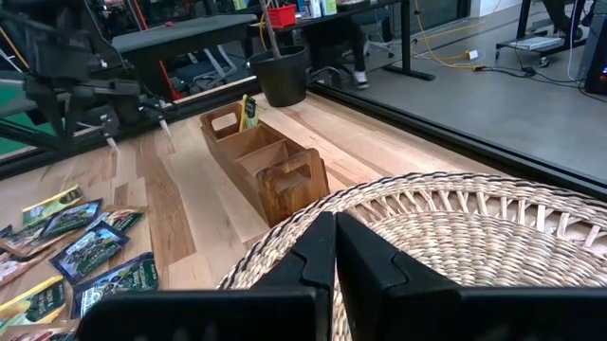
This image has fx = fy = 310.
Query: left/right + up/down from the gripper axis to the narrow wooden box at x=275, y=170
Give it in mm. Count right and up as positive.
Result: [-46, -54]
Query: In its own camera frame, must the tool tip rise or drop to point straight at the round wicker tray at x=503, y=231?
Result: down
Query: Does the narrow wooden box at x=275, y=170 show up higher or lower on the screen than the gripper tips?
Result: Higher.
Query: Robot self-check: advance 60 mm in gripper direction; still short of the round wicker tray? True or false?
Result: True.
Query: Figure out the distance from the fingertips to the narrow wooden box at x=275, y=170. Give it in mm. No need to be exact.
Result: 210
